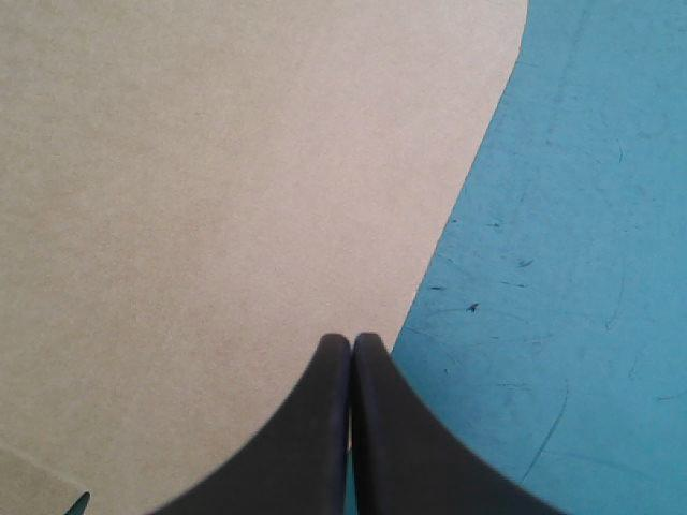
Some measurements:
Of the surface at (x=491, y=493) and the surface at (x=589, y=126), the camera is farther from the surface at (x=589, y=126).
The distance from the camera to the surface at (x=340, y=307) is 25.3 cm.
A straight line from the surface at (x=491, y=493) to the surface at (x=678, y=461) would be 23.1 cm long.
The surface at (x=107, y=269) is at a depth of 26.0 cm.
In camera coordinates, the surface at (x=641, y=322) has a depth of 25.0 cm.
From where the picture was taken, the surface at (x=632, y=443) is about 24.0 cm away.
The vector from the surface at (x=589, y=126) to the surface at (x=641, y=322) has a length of 9.8 cm.
